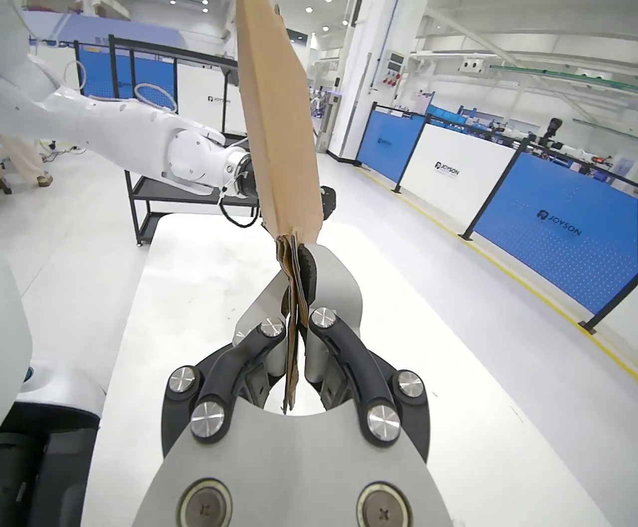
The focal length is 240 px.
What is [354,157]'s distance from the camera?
14.944 ft

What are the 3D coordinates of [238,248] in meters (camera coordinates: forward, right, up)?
(0.560, -0.152, 0.041)

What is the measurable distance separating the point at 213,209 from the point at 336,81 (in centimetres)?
417.0

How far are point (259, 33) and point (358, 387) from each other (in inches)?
5.24

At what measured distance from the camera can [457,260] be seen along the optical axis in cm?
217.7

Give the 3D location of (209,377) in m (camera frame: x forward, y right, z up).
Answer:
(0.070, -0.027, -0.032)

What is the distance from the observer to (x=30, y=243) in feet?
4.255

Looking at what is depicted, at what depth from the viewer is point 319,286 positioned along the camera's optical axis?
0.101 metres

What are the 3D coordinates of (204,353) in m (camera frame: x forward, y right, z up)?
(0.351, -0.143, -0.125)

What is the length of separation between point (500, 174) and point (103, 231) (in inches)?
138.98

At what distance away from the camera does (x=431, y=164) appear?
312.2cm

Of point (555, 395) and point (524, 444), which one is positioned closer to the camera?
point (524, 444)

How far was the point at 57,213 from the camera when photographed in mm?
1550

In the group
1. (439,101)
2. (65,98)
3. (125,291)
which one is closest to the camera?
(65,98)

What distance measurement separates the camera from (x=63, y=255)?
1.278 metres

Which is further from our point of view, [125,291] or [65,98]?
[125,291]

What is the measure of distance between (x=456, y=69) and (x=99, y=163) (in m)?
5.779

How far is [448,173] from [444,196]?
283 mm

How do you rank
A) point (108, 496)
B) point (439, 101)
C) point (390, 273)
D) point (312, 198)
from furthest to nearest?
point (439, 101) → point (390, 273) → point (108, 496) → point (312, 198)

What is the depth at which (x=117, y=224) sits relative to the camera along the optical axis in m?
1.587

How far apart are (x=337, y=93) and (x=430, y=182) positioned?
2.676m

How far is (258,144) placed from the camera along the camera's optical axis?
0.110m

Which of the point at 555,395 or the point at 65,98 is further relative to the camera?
the point at 555,395
